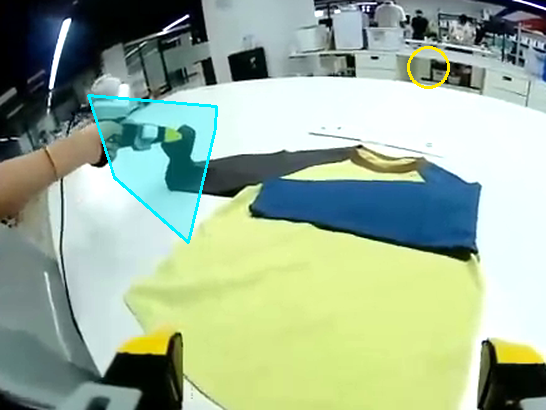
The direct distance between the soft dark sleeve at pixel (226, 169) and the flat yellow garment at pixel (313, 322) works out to 1 ft.
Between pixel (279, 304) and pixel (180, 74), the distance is 21 ft.
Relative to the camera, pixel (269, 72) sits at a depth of 9 ft.
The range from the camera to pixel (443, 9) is 12 ft.
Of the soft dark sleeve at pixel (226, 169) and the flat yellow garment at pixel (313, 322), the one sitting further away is the soft dark sleeve.
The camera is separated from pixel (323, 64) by 9 ft.
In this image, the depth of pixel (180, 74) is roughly 17 ft.
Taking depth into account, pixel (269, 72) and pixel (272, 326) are 9 ft apart.
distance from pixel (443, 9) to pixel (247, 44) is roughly 15 ft
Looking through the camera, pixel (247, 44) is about 8 ft away.
